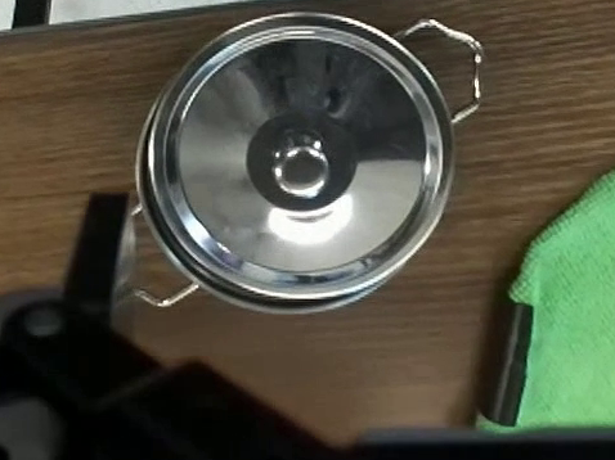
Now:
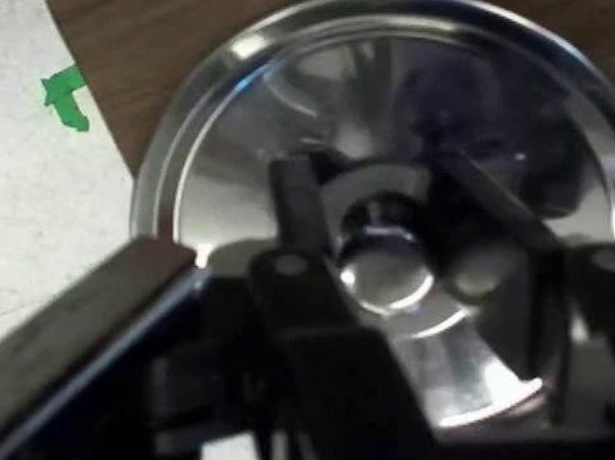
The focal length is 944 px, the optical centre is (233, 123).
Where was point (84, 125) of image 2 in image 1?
out of view
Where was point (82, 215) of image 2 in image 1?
out of view
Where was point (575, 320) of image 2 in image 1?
on the gripper
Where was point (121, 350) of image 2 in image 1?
on the gripper
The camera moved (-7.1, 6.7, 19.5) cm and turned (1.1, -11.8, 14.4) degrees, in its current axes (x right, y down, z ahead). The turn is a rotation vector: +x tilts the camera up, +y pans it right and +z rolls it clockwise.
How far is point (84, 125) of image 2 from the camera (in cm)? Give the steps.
In image 1: out of view, so can't triangulate
Depth by eye ≈ 94.1 cm
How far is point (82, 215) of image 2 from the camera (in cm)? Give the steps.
In image 1: out of view, so can't triangulate
Depth by eye ≈ 97.4 cm
